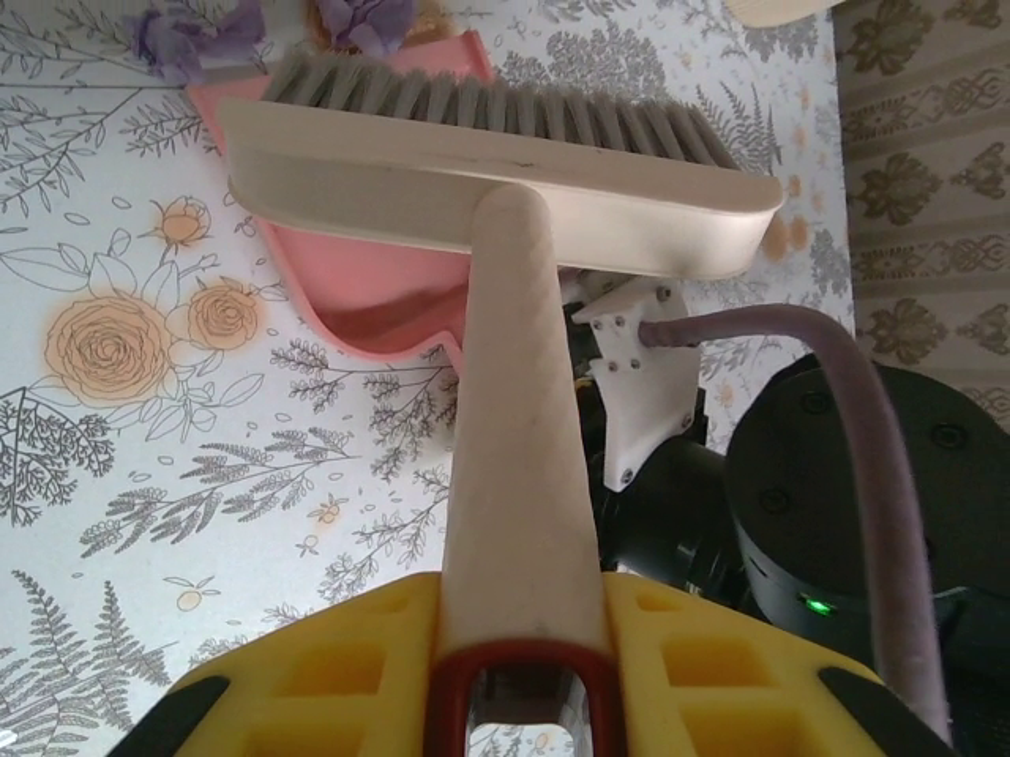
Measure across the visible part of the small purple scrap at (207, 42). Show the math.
Real size ~ 4.6 cm
Opposite edges: (133, 42), (259, 42)
Size in the image = 259 - 133 = 126 px
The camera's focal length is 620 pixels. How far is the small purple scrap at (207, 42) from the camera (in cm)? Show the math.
Distance from the camera = focal length * real size / size in the image = 620 * 4.6 / 126 = 22.6 cm
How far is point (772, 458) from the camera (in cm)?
14.0
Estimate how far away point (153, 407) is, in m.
0.236
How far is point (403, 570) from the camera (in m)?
0.304
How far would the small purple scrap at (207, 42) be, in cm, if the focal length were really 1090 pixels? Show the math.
Distance from the camera = focal length * real size / size in the image = 1090 * 4.6 / 126 = 39.8 cm
